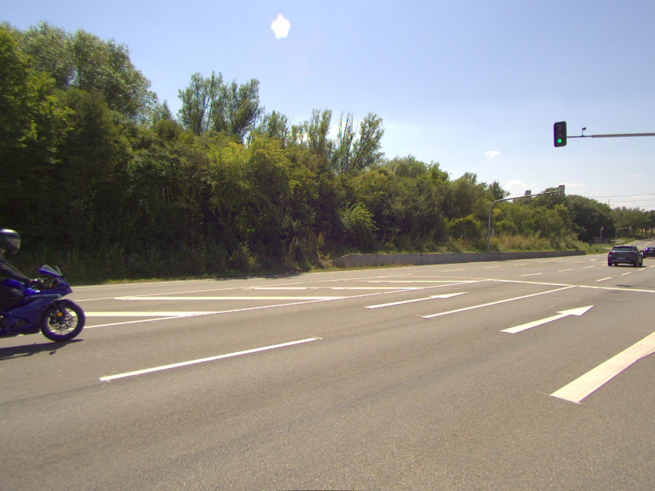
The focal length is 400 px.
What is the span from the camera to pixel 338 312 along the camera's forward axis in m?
8.45

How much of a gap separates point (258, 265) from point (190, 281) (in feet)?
22.2

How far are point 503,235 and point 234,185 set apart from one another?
3929 centimetres

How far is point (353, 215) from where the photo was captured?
94.8ft

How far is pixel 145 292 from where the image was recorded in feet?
37.9

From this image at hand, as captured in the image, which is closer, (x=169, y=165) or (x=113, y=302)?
(x=113, y=302)

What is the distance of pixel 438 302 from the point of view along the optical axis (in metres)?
9.96

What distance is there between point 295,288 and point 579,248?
245ft

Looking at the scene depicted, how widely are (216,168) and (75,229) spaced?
22.0 feet

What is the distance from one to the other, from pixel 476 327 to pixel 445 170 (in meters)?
48.1

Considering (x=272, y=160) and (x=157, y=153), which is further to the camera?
(x=272, y=160)

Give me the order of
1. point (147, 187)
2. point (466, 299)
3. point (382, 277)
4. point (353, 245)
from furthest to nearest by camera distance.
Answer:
1. point (353, 245)
2. point (147, 187)
3. point (382, 277)
4. point (466, 299)

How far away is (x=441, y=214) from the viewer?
3928 centimetres

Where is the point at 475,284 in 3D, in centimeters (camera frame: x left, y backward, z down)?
(-518, -1420, 131)

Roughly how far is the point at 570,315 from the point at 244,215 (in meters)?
18.4

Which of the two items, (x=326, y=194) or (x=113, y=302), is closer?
(x=113, y=302)

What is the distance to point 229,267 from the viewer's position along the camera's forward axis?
2028 centimetres

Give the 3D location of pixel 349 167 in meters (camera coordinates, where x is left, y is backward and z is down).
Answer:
(-2.19, -39.47, -7.30)

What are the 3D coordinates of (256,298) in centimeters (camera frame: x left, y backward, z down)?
(186, -1059, 133)

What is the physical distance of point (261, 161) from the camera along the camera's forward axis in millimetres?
20783

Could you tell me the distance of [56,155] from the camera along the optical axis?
53.5 ft

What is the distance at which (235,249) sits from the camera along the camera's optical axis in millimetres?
20762

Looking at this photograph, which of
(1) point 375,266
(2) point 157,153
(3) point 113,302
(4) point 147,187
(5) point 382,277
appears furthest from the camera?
(1) point 375,266
